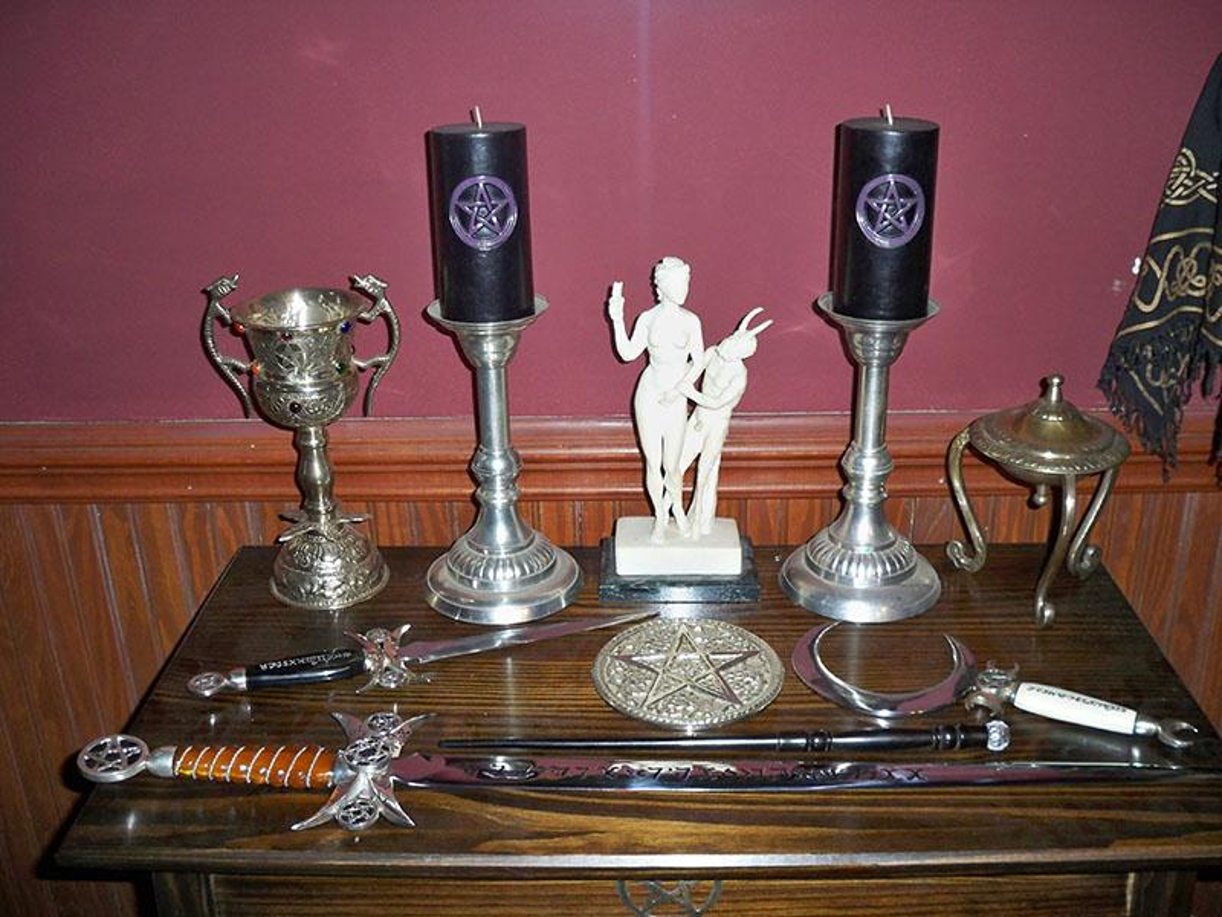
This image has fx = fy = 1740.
Q: What distance is the statue of two figures near (680, 428) from the camera at?
A: 1.32 m
Q: What distance is the silver pentacle disc from the camera at?
A: 1.26 m
Q: What distance is the silver candlestick holder near (863, 529) from the camera at?
A: 1.35 m
Q: What distance is the black pillar candle near (480, 222) from the camera at?
A: 1.25 m
